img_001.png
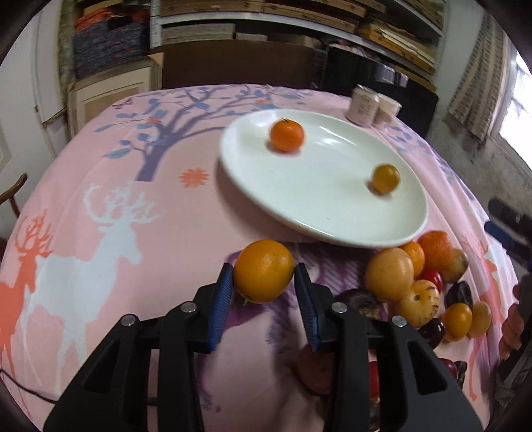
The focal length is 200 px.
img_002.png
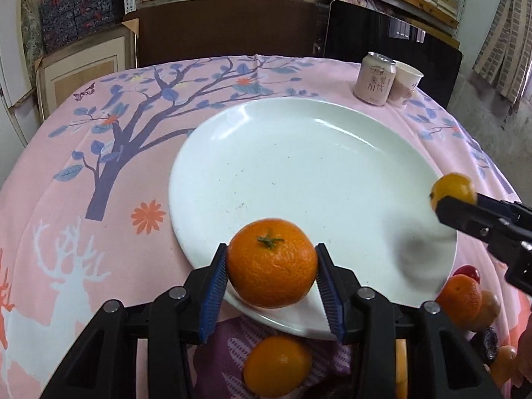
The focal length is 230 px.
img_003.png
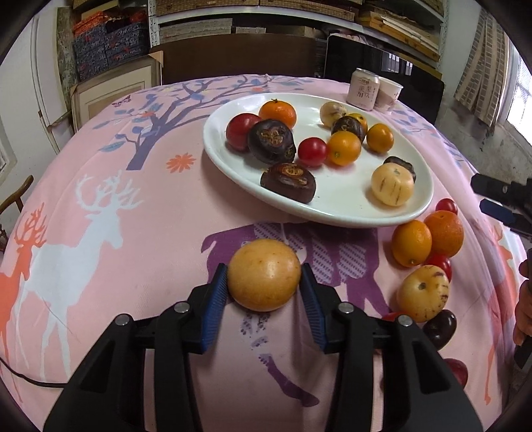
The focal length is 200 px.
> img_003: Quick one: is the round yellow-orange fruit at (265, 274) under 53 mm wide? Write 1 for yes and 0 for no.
1
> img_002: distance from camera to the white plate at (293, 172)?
216 mm, roughly.
